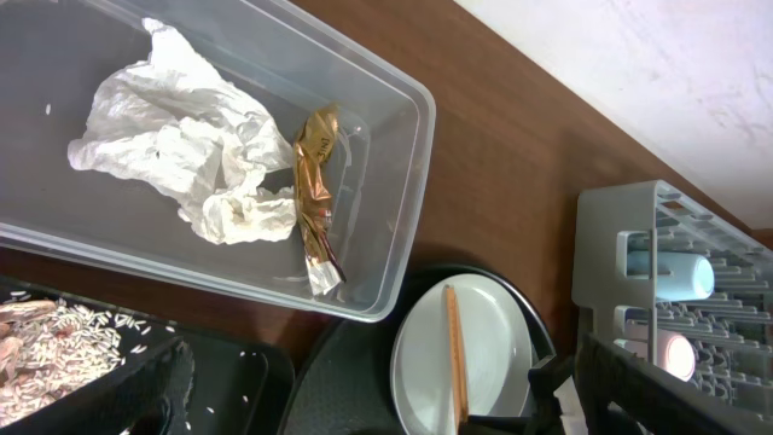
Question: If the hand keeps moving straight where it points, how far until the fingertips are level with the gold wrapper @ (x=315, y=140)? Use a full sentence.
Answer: The forward offset of the gold wrapper @ (x=315, y=140) from the gripper's fingertips along the gripper's pointing direction is 25.3 centimetres.

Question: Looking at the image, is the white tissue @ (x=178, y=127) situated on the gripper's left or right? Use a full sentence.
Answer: To center on the white tissue @ (x=178, y=127), the arm must translate left.

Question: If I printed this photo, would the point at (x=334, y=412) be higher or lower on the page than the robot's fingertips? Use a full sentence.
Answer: In the photo, the point at (x=334, y=412) appears lower than the robot's fingertips.

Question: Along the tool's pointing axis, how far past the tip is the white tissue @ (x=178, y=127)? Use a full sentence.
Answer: Projected onto the approach axis, the distance from the fingertips to the white tissue @ (x=178, y=127) comes to 19.2 centimetres.

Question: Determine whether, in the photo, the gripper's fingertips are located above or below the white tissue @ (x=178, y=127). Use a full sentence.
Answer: In the photo, the gripper's fingertips are below the white tissue @ (x=178, y=127).

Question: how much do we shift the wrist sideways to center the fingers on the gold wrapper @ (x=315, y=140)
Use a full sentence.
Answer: To be in line with the gold wrapper @ (x=315, y=140), the fingertips should slide 6.0 centimetres left.

